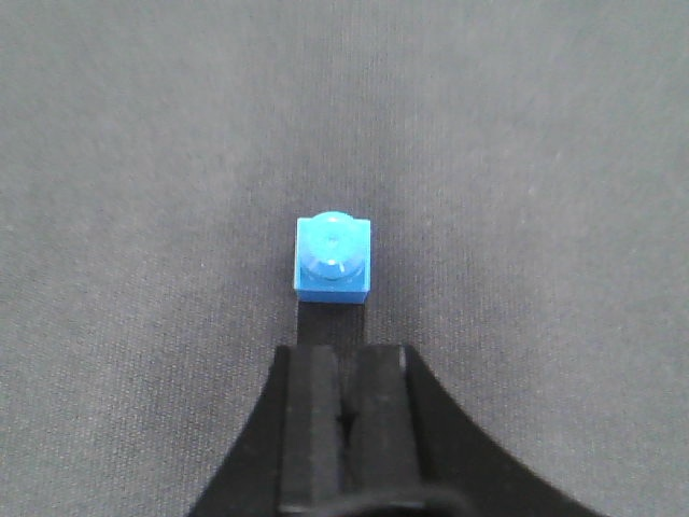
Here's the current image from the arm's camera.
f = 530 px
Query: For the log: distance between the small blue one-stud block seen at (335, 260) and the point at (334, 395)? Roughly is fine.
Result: The direct distance between the small blue one-stud block seen at (335, 260) and the point at (334, 395) works out to 5 inches.
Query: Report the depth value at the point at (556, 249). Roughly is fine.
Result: Looking through the camera, the point at (556, 249) is about 11 inches away.
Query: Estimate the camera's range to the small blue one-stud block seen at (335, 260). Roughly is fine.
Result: The distance between the camera and the small blue one-stud block seen at (335, 260) comes out to 9 inches.
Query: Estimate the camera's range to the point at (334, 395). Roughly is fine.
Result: Seen from the camera, the point at (334, 395) lies at a depth of 4 inches.
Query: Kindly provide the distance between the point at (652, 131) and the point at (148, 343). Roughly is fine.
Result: The estimated distance from the point at (148, 343) to the point at (652, 131) is 11 inches.
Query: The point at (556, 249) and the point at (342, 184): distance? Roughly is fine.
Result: Going straight from the point at (556, 249) to the point at (342, 184) covers 5 inches.
